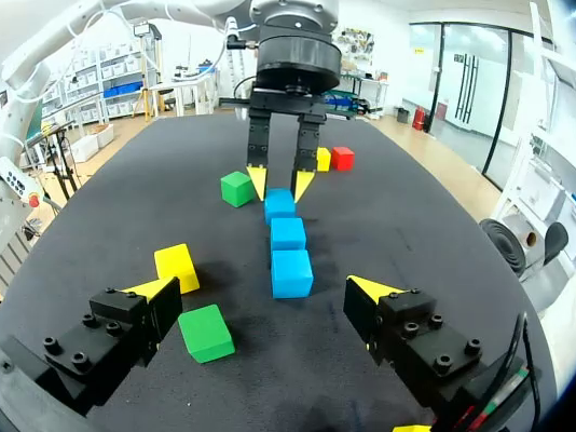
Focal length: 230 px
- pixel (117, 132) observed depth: 267.3 centimetres
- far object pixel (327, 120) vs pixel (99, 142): pixel (99, 142)
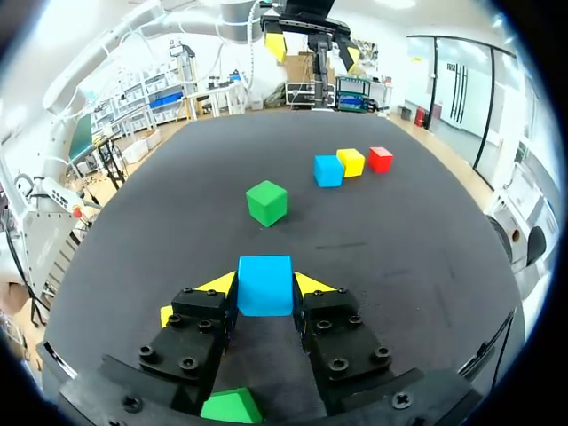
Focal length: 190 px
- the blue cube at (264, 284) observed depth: 9.1 centimetres
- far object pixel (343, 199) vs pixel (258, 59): pixel (258, 59)
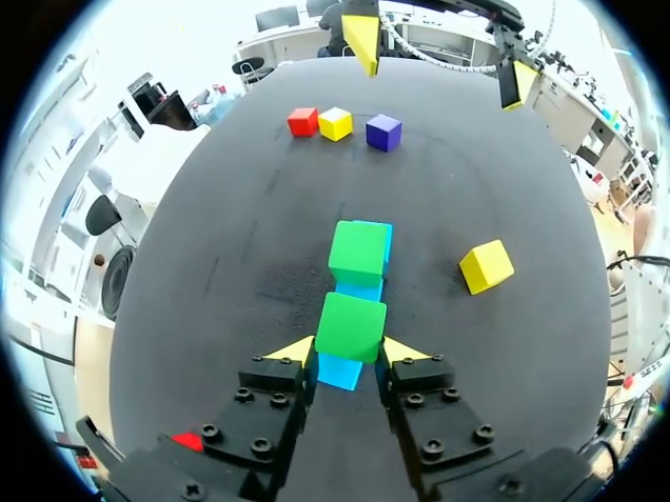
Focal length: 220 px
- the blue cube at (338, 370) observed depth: 12.3 centimetres
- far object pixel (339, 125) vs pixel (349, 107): pixel (349, 107)
